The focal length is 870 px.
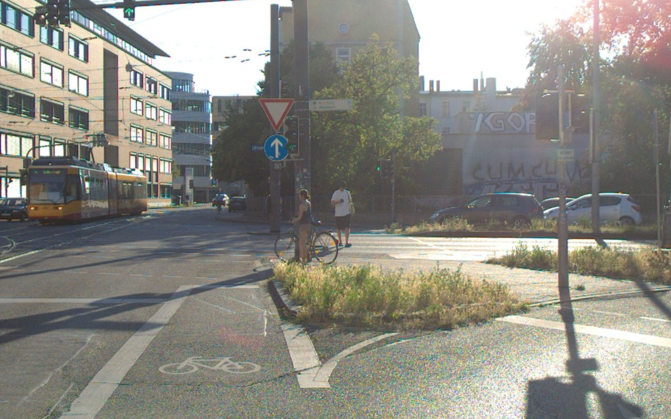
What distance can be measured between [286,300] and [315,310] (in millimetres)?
1095

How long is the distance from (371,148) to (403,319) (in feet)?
118

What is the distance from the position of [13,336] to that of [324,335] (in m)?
3.17

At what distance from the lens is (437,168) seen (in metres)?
59.7

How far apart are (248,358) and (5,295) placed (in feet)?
20.0

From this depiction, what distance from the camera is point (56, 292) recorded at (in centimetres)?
1296

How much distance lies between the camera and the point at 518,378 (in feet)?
23.4

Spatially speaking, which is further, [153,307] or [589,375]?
[153,307]

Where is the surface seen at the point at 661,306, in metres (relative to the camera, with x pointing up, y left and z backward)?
(-1.24, -4.38, -11.69)

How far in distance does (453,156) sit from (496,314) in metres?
49.3

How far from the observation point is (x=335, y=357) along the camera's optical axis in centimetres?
792

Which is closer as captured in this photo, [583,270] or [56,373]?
[56,373]

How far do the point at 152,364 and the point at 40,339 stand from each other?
178 cm

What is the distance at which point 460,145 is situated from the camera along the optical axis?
55.0 m

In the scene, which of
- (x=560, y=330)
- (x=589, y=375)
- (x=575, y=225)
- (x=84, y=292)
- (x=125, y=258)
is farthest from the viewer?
(x=575, y=225)

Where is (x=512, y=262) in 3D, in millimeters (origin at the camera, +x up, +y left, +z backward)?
(-1086, -3831, -18779)

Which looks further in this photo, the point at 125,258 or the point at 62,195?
the point at 62,195

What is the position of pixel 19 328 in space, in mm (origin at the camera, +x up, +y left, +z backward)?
(-1216, 3410, -9343)

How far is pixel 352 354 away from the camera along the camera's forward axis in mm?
8082

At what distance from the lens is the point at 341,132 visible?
49952mm

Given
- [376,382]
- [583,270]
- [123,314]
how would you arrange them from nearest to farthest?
1. [376,382]
2. [123,314]
3. [583,270]

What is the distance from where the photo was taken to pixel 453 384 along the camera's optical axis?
6669 millimetres

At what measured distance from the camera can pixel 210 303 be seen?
39.1 ft
